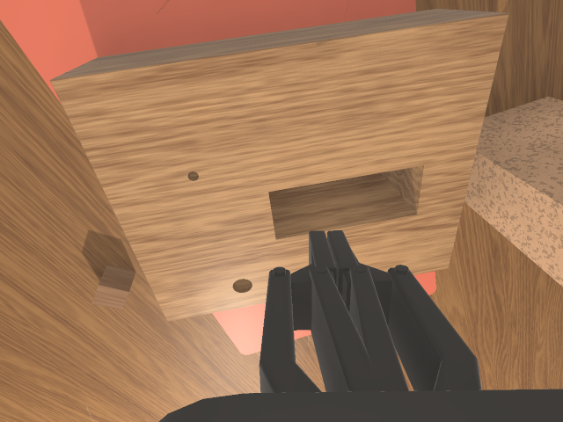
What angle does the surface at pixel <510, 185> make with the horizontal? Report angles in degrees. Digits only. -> 90
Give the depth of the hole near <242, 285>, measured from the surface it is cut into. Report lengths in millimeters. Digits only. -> 7
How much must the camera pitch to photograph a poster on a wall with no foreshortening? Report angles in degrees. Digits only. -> 56
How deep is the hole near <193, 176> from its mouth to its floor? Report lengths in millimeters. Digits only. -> 4
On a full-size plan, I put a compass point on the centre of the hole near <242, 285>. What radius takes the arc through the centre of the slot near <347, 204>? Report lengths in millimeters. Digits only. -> 91
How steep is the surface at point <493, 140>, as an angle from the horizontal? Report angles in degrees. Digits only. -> 90
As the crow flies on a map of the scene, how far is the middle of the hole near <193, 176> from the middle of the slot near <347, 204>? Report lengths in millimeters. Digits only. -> 92
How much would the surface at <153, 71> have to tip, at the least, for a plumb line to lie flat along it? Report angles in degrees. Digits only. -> 90
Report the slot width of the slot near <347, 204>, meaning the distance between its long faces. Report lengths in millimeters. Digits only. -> 36
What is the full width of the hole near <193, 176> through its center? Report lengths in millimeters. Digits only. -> 6
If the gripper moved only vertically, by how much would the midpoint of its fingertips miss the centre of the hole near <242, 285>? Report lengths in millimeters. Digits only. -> 76
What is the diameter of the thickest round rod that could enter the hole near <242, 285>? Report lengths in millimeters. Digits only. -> 14
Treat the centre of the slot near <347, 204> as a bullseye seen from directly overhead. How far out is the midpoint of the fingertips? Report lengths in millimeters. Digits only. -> 25
